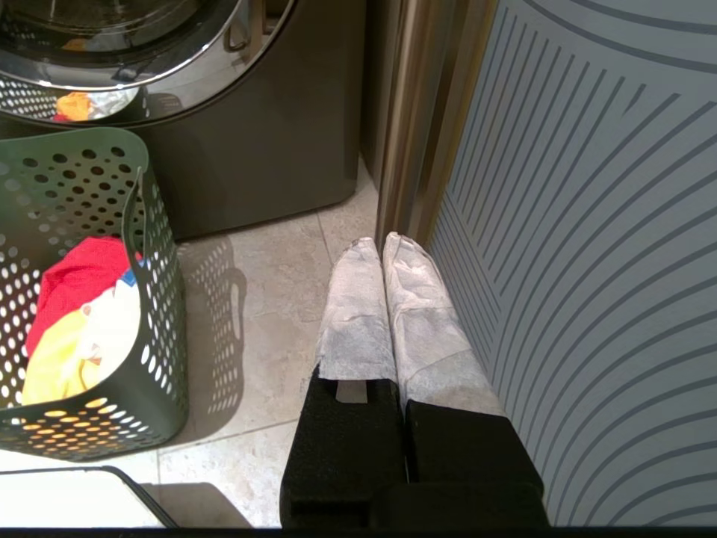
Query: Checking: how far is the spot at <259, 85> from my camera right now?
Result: 669 mm
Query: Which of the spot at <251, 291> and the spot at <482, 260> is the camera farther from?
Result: the spot at <251, 291>
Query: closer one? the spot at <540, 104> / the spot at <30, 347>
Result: the spot at <540, 104>
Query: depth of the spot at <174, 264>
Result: 716 mm
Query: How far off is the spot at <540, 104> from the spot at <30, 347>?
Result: 739 mm
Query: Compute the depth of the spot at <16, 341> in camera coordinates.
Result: 676 mm
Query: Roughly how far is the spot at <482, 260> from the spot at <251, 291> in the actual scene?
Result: 551 mm
